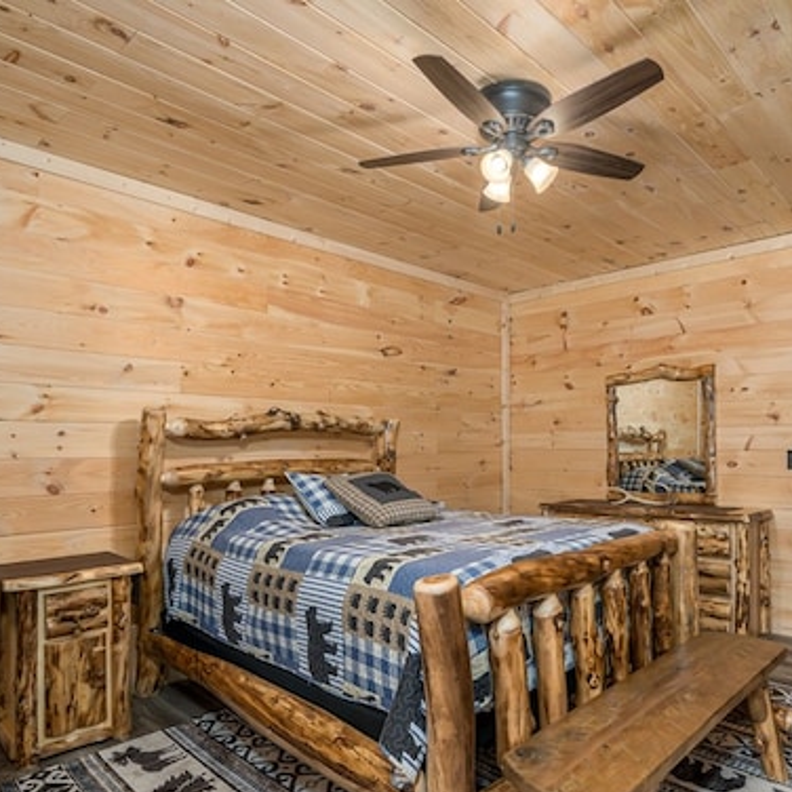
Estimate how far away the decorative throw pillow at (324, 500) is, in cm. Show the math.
Edges: (286, 473), (356, 523)
Physical size ≈ 43.5 cm
Size in pixels = √((356 - 286)² + (523 - 473)²) = 86 px
Focal length ≈ 630 px
Depth = focal length · physical size / size in pixels = 630 · 43.5 / 86 = 318.7 cm
